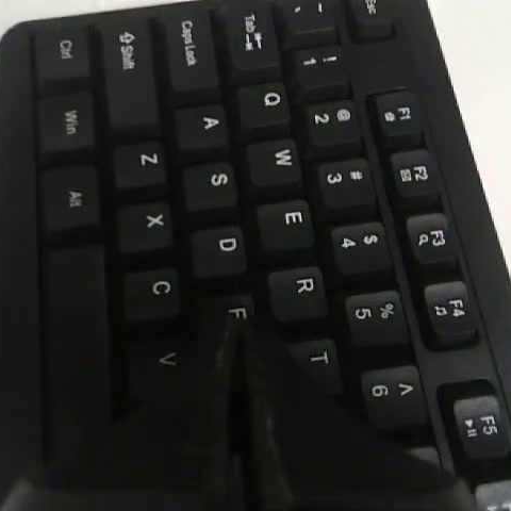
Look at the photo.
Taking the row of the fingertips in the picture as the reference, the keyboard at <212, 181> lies above it.
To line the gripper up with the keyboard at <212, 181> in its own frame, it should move 0.2 inches left and 1.4 inches up.
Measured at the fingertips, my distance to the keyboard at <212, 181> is 2.2 inches.
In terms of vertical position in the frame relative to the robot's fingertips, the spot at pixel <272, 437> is further down.
